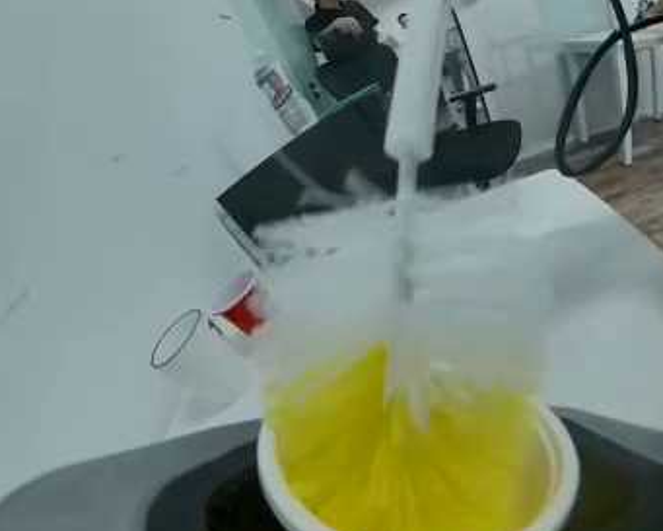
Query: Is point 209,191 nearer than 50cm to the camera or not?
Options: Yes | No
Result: No
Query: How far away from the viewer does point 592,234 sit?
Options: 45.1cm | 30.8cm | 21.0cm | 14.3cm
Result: 21.0cm
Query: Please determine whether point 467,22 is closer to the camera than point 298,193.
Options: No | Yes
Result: No
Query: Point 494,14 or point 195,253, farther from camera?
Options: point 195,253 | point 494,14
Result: point 494,14
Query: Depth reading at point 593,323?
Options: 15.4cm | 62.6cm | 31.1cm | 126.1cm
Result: 15.4cm
